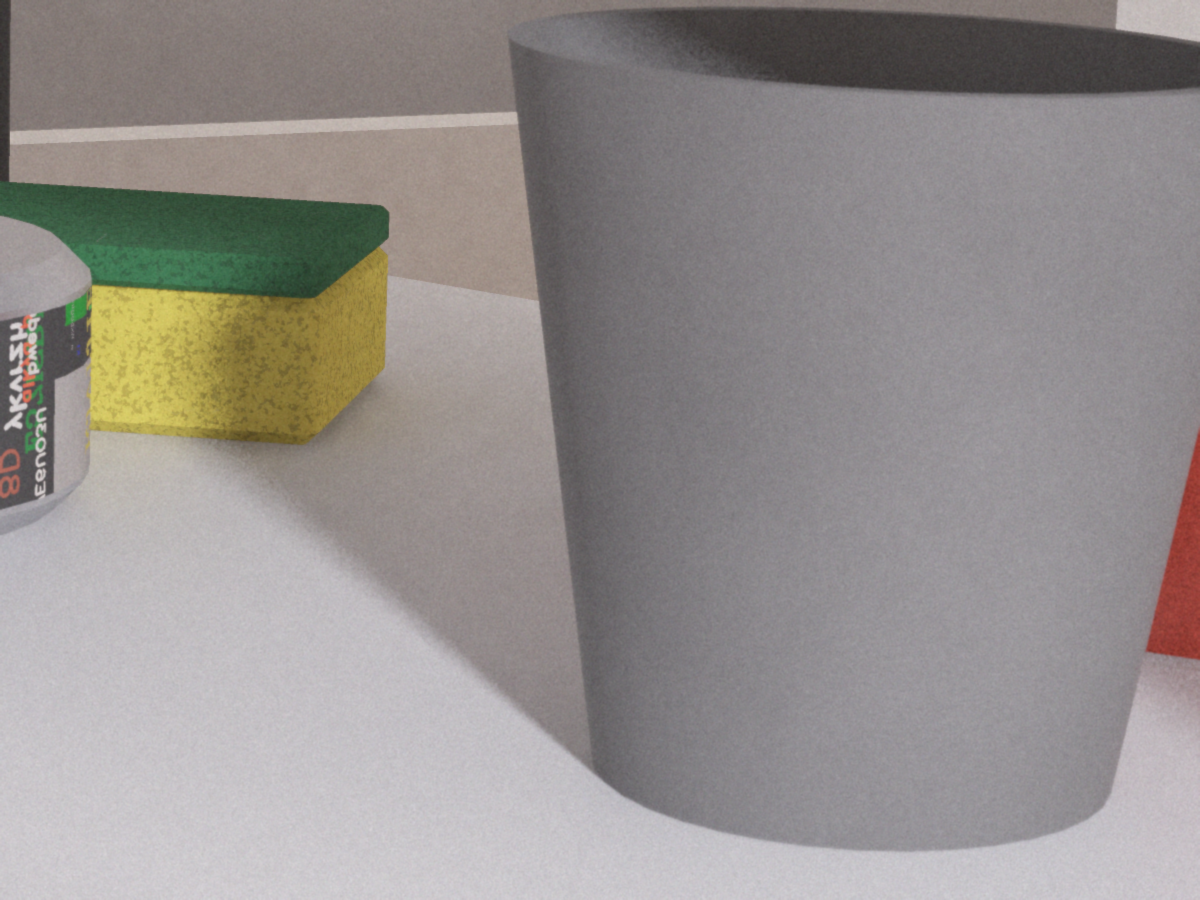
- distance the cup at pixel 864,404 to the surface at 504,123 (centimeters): 55
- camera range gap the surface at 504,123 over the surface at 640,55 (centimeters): 49
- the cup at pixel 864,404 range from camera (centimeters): 36
